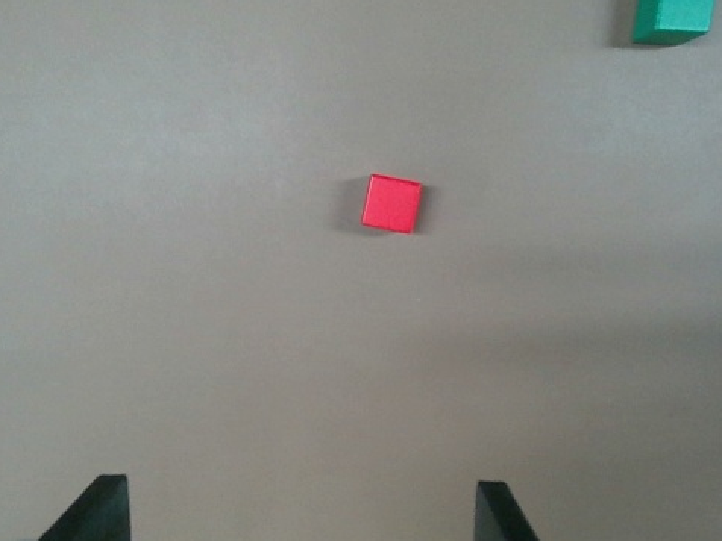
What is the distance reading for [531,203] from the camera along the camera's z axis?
24.47 inches

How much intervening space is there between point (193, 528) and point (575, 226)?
556 millimetres

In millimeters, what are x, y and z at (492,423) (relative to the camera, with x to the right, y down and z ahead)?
(146, 172, 656)

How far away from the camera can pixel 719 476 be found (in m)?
0.660

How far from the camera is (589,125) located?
60.9 cm

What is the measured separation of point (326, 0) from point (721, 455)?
64.8 centimetres

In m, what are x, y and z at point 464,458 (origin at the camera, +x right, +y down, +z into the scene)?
(0.117, 0.214, 0.662)

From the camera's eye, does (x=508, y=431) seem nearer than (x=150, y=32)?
No

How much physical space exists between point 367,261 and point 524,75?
0.806ft

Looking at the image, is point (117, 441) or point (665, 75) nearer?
point (665, 75)

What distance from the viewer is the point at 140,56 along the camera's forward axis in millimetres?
606

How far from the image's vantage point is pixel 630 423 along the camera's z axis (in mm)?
653

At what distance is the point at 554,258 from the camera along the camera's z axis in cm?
62.9

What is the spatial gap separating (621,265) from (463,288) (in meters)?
0.167

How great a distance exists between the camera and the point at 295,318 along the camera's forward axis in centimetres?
64.3

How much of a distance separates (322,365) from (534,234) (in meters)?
0.269

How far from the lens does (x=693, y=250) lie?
0.625 meters

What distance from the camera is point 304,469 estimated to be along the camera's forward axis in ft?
2.191

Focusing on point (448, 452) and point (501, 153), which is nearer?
point (501, 153)

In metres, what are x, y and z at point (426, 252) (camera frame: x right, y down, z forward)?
(0.070, -0.019, 0.631)

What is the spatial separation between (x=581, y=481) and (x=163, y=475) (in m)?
0.483
